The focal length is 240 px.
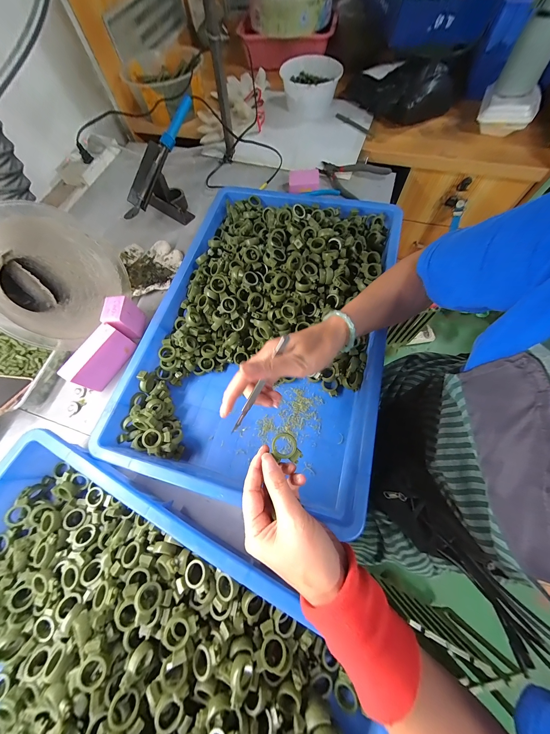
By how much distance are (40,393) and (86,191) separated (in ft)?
2.12

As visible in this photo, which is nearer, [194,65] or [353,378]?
[353,378]

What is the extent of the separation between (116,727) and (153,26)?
1.67 m

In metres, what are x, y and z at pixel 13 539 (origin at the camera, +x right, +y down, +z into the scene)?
(-0.369, 0.243, 0.340)

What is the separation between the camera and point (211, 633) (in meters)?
0.27

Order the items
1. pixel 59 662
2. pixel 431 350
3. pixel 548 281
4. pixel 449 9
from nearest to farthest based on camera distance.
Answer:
pixel 548 281 → pixel 59 662 → pixel 449 9 → pixel 431 350

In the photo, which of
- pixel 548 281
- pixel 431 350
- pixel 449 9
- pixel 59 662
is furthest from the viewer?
pixel 431 350

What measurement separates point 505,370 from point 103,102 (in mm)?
1200

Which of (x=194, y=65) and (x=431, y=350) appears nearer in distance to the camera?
(x=194, y=65)

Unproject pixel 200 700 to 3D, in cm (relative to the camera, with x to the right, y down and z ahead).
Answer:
(-7.9, 35.3, 25.5)

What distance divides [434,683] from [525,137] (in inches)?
41.42

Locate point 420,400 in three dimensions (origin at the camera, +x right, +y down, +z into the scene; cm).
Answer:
(25.5, 5.8, 42.3)

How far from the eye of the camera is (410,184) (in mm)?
685

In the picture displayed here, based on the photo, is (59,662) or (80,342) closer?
(59,662)

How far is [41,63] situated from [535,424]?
117.9cm

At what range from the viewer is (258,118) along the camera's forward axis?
727 millimetres

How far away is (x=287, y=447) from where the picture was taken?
14.89 inches

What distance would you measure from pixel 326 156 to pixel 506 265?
0.71 m

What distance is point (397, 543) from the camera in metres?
0.41

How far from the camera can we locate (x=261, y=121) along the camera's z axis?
2.413 ft

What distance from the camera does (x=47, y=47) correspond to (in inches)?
23.41

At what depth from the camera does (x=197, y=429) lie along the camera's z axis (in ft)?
1.32

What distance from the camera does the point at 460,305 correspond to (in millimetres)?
284
